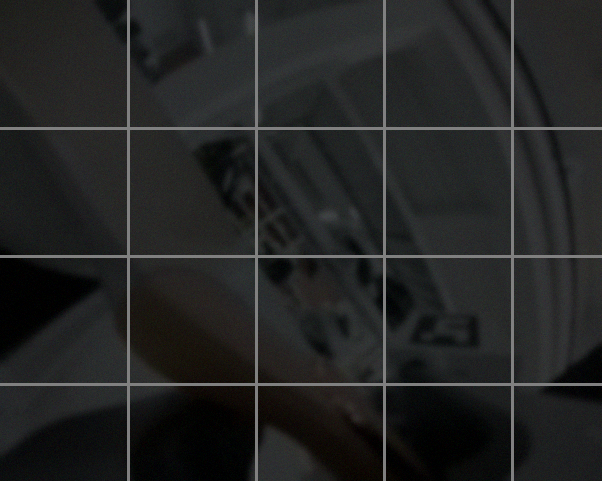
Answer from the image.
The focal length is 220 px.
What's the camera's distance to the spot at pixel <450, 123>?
1.49 m.
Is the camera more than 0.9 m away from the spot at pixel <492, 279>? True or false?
True.
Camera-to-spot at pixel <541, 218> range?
1.11 m.
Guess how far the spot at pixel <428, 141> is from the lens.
1.84 m.
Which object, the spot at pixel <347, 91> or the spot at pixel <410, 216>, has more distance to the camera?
The spot at pixel <347, 91>.
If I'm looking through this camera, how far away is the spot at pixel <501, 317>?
2.02 m.
